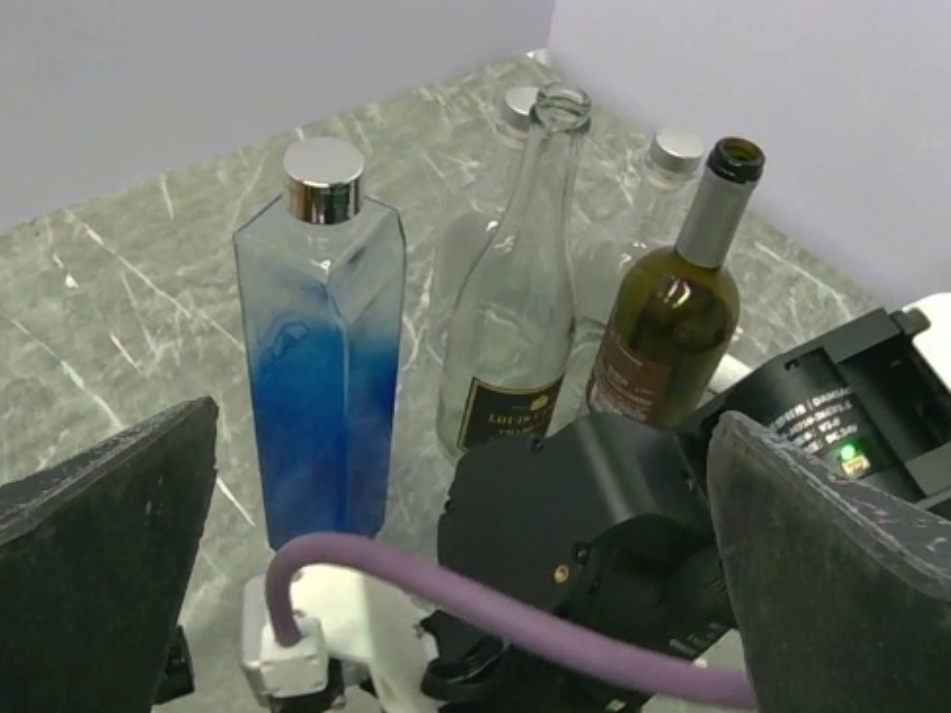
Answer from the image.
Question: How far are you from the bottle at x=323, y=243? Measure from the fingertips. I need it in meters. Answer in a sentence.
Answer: The fingertips are 0.222 m from the bottle at x=323, y=243.

